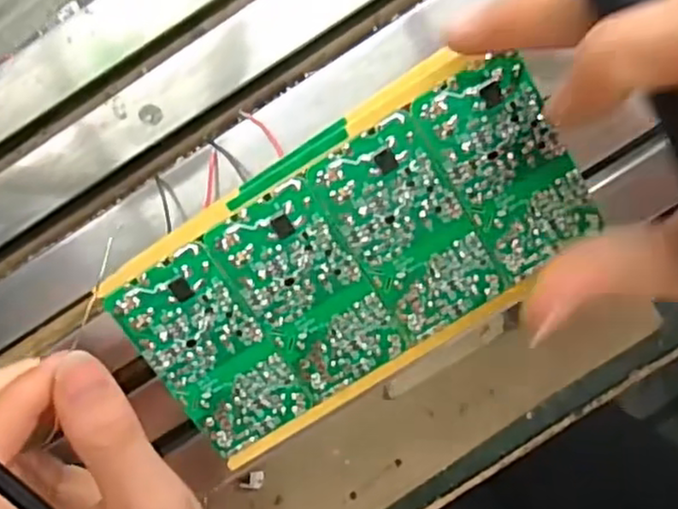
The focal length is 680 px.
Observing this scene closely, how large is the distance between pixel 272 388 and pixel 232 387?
0.014 m

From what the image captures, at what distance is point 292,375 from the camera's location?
24.6cm

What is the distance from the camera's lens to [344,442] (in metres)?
0.329

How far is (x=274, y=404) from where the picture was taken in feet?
0.811

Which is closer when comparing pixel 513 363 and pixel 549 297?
pixel 549 297

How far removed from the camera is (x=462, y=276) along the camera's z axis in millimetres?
243

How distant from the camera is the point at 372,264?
9.37 inches

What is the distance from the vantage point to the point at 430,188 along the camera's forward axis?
233 mm

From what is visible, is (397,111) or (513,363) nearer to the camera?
(397,111)

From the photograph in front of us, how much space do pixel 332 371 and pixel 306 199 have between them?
0.064 m

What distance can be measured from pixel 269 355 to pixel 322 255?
0.135 ft

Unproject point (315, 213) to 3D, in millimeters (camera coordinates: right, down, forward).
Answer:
(-8, -14, 231)

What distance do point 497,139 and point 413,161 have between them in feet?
0.096

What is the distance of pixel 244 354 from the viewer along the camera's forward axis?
24.1 cm

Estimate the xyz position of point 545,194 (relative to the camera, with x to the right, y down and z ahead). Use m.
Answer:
(0.071, -0.021, 0.238)

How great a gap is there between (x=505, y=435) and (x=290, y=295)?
0.486 ft

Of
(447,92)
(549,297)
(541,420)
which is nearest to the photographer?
(549,297)

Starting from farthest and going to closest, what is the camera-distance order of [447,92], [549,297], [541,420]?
[541,420], [447,92], [549,297]

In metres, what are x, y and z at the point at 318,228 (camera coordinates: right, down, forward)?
(-0.007, -0.009, 0.233)

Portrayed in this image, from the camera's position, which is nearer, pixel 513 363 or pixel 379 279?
pixel 379 279

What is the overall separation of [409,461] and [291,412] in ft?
0.327

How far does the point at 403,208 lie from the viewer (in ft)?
0.769

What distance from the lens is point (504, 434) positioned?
32.5 centimetres
